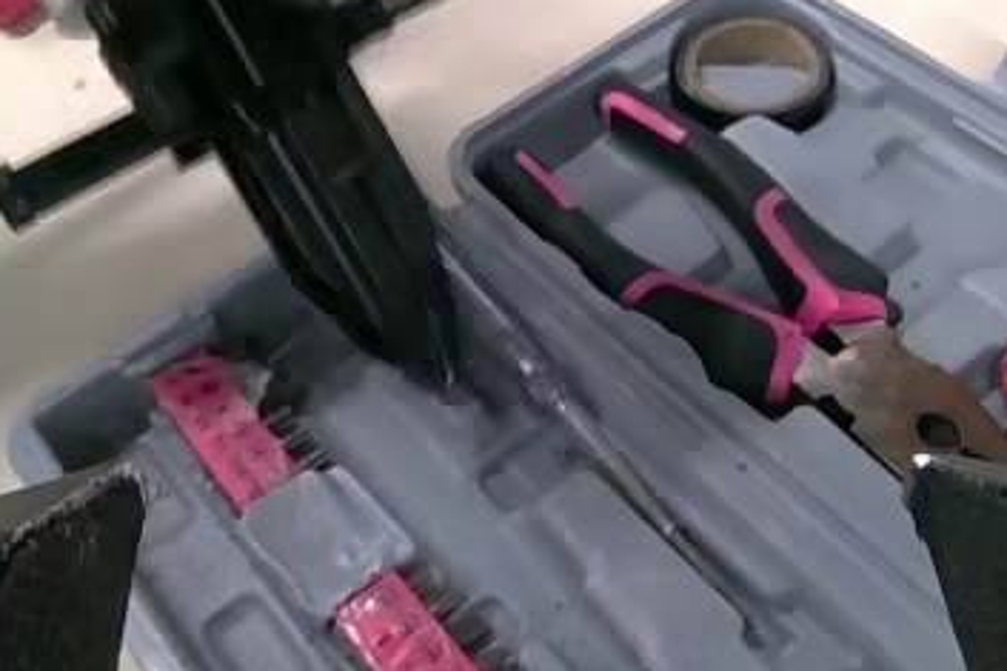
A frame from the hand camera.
Carrying the pink bit strip @ (x=235, y=446) to the tape roll @ (x=754, y=64) means a horizontal move to the right in the frame.
To place the pink bit strip @ (x=235, y=446) at the pliers @ (x=905, y=406), the robot would have to move it horizontally to the right in the image.
Along the image's vertical axis, the pliers @ (x=905, y=406) is displaced from the tape roll @ (x=754, y=64) in this direction: down.
For the pink bit strip @ (x=235, y=446) versus the tape roll @ (x=754, y=64) in the camera frame, the vertical direction is down.
